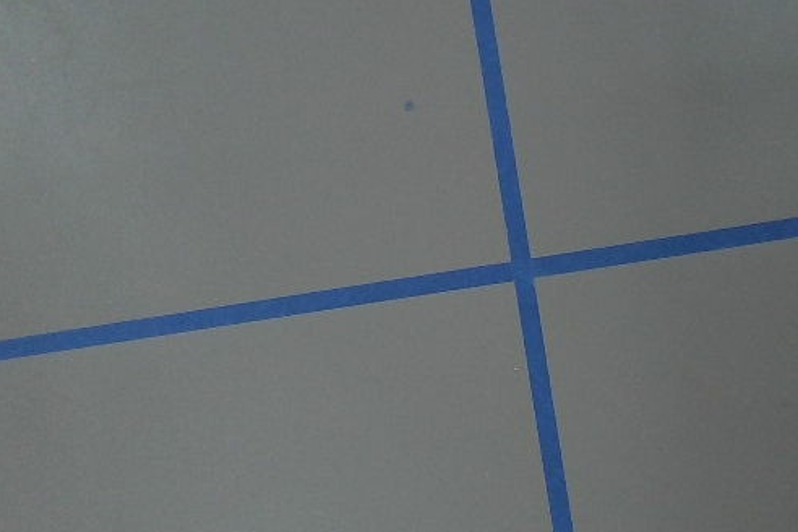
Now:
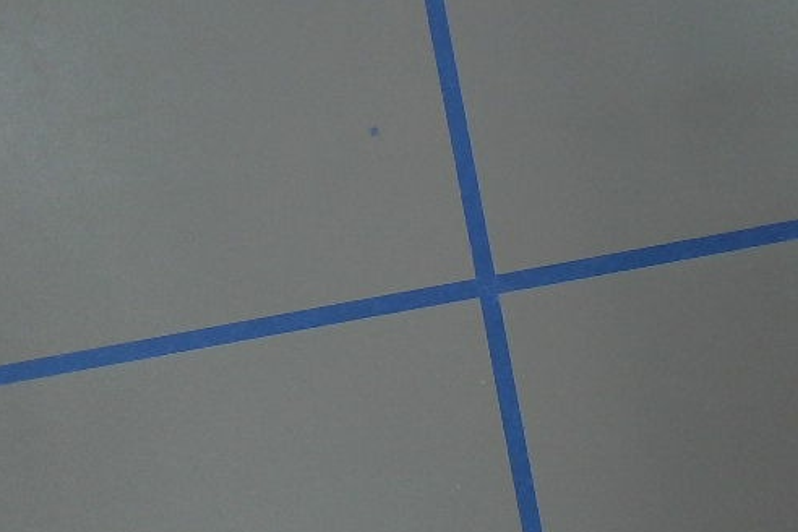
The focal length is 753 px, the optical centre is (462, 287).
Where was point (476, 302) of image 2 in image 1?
[510, 286]
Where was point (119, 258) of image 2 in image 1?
[141, 230]
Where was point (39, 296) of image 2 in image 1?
[58, 267]
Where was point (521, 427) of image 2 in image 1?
[553, 416]
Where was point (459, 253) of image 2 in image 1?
[495, 235]
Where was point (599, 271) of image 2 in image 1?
[639, 257]
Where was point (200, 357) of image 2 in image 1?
[223, 335]
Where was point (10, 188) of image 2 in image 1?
[30, 155]
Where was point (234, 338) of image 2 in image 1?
[259, 316]
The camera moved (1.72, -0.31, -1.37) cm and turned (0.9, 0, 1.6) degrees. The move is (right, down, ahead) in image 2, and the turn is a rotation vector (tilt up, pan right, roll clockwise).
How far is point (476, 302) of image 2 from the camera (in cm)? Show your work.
Match in image 1: (510, 286)
Lens distortion: small
Without the rotation = (510, 286) rotated by (-0.9, 0, -1.6) degrees = (510, 296)
Shift in x = 510 − 476 = 34 px
Pixels from centre = 510 − 462 = 48 px
Depth = (focal length × move right − pixels from centre × move ahead) ÷ shift = (753 × 1.72 − 48 × (-1.37)) ÷ 34 = (1295.16 − (-65.76)) ÷ 34 = 1360.92 ÷ 34 = 40.0 cm
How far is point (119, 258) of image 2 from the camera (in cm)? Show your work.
Match in image 1: (141, 230)
Lens distortion: small
Without the rotation = (141, 230) rotated by (-0.9, 0, -1.6) degrees = (140, 251)
Shift in x = 140 − 119 = 21 px
Pixels from centre = 140 − 462 = -322 px
Depth = (focal length × move right − pixels from centre × move ahead) ÷ shift = (753 × 1.72 − (-322) × (-1.37)) ÷ 21 = (1295.16 − 441.14) ÷ 21 = 854.02 ÷ 21 = 40.7 cm
